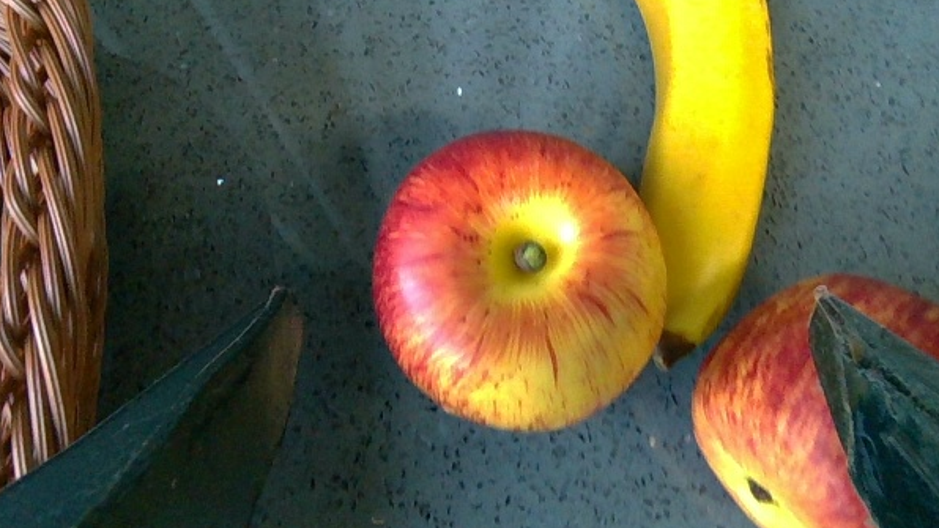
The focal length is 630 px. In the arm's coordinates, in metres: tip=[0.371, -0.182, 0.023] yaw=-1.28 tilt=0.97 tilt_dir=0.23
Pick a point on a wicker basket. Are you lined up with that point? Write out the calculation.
Wicker basket: at (48, 227)
Spot straight below the gripper: (519, 349)
Gap right in the image: about -0.096 m
Gap up in the image: about 0.018 m
Image right, in the arm's axes = (cos(yaw), sin(yaw)) = (cos(-1.28), sin(-1.28)) = (0.287, -0.958)
Image up, in the arm's axes = (-sin(yaw), cos(yaw)) = (0.958, 0.287)
Move = gap right * image right + gap up * image up = -0.096 * (0.287, -0.958) + 0.018 * (0.958, 0.287) = (-0.010, 0.097) m
New position = tip + move = (0.371, -0.182) + (-0.010, 0.097) = (0.361, -0.085) m
Length of the move = sqrt((-0.010)^2 + 0.097^2) = 0.098 m
Lined up (within 0.02 m)? 0.098 >= 0.02, so no
